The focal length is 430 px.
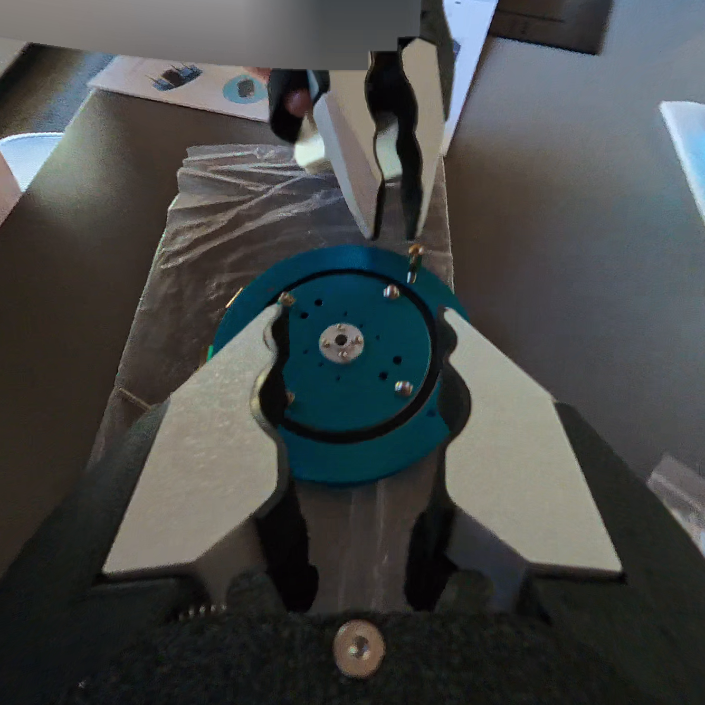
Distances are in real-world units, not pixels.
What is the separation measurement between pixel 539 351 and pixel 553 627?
0.182m

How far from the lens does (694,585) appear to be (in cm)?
5.7

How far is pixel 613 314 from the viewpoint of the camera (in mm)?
226

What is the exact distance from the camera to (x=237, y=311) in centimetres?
20.7

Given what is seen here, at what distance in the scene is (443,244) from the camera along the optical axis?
25.4cm

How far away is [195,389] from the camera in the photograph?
98mm

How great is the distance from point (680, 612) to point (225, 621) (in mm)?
59

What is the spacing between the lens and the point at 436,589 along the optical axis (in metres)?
0.167

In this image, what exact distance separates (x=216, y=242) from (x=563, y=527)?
247mm

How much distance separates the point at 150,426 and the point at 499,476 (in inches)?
2.72

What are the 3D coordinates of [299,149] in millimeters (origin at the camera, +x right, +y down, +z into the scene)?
(-28, -112, 236)

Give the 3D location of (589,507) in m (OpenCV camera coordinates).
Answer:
(0.039, 0.026, 0.068)

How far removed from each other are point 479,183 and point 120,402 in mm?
249

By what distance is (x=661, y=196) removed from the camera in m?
0.266

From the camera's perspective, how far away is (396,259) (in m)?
0.218

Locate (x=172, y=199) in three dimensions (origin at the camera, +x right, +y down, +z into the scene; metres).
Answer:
(-0.117, -0.100, 0.282)

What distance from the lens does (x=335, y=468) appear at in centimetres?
16.9
